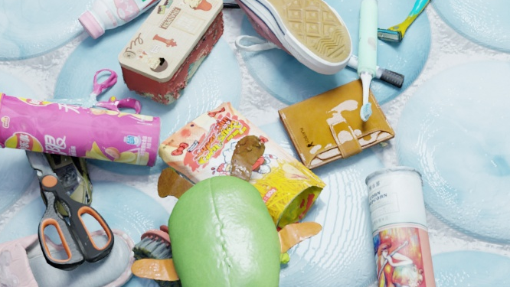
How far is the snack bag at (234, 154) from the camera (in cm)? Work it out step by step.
Opposite edges: (182, 126), (299, 221)
Actual size across the view ≈ 19.8 cm
Size in the image = sqrt((299 - 182)^2 + (221 - 126)^2) = 151 px
Focal length ≈ 700 px
Distance from the camera = focal length * actual size / size in the image = 700 * 19.8 / 151 = 91.8 cm
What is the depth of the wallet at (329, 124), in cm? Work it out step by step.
Opposite edges: (291, 142), (379, 107)
Actual size across the view ≈ 12.8 cm
Size in the image = sqrt((379 - 291)^2 + (142 - 107)^2) = 95 px
Distance from the camera = focal length * actual size / size in the image = 700 * 12.8 / 95 = 94.3 cm
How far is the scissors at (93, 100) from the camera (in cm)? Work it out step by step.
Opposite edges: (49, 100), (141, 111)
Actual size across the view ≈ 13.1 cm
Size in the image = sqrt((141 - 49)^2 + (111 - 100)^2) = 93 px
Distance from the camera = focal length * actual size / size in the image = 700 * 13.1 / 93 = 98.6 cm
